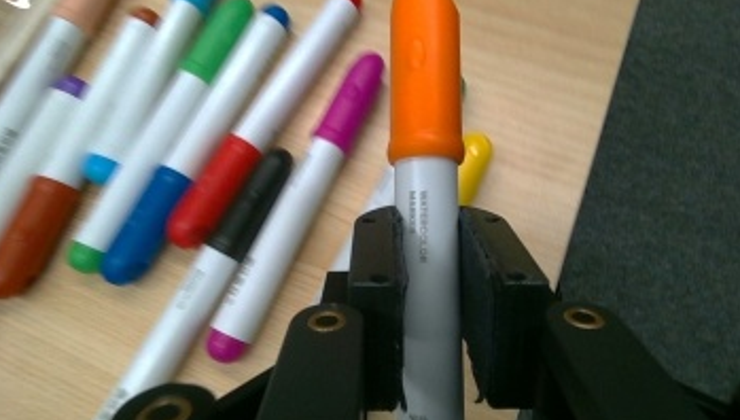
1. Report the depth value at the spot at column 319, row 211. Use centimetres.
Close to 18.9 cm.
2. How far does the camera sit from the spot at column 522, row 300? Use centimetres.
Depth: 7.3 cm.
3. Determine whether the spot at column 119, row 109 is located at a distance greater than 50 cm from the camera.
no
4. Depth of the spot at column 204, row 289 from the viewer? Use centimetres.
Estimated at 16.7 cm.
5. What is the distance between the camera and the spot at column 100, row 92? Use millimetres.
Close to 198 mm.
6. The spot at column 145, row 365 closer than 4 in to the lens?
no
